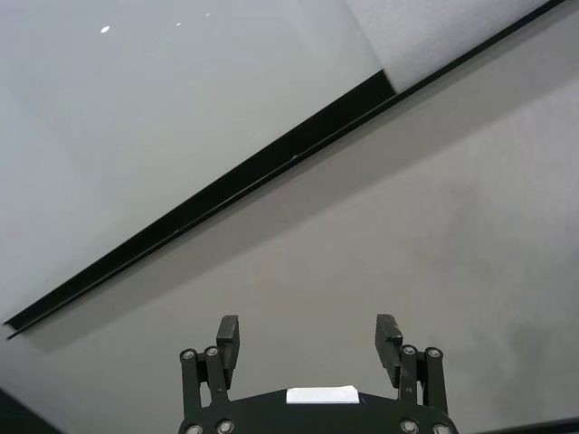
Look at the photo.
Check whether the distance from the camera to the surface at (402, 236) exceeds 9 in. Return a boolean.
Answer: true
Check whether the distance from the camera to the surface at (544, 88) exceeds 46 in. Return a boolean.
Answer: false
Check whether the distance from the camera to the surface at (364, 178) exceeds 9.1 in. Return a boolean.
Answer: true
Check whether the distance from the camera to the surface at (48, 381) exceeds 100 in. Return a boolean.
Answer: false
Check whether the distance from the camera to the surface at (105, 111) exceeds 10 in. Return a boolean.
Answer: true
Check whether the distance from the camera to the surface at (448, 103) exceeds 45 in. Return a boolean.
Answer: false
